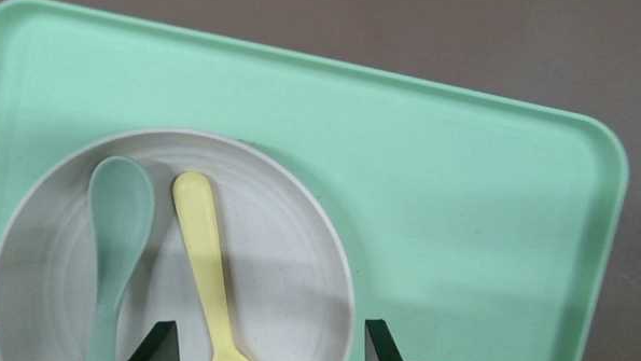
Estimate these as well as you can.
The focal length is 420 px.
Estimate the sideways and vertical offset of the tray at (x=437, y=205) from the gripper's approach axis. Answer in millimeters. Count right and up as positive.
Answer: (93, 37)
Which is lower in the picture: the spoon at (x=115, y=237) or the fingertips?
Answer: The fingertips.
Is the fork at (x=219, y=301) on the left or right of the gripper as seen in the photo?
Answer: left
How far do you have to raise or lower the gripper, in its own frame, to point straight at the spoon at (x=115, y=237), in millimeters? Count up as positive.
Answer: 22
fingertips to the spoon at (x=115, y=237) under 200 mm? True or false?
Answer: True.
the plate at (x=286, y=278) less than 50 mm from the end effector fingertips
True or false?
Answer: False.
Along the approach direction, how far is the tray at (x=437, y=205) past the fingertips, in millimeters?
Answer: 85
